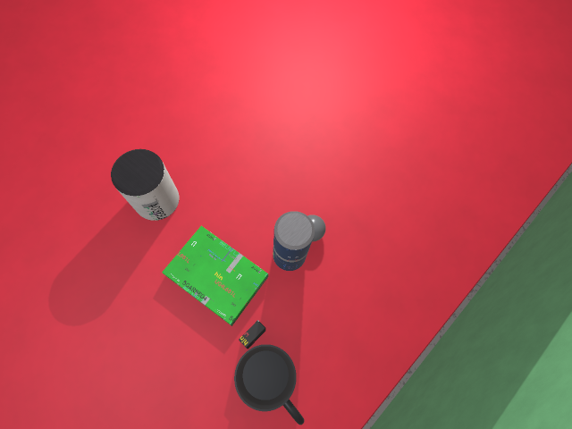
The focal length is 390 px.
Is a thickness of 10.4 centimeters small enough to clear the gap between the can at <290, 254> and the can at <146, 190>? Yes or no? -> Yes.
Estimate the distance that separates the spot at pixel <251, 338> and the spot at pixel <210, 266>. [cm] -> 12.8 centimeters.
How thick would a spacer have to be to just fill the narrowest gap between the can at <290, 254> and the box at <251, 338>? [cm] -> 8.9 centimeters.
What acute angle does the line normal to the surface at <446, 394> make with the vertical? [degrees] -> 90°.
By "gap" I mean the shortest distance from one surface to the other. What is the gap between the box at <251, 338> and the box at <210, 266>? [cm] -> 2.5 centimeters.
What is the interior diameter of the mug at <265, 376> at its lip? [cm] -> 7.4 centimeters.
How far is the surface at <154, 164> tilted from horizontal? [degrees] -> 1°.
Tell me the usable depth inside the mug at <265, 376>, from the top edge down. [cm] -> 7.7 centimeters.
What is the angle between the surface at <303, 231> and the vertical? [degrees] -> 90°.
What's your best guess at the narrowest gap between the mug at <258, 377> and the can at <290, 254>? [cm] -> 11.6 centimeters.
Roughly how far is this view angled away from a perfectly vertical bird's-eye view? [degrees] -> 21°.
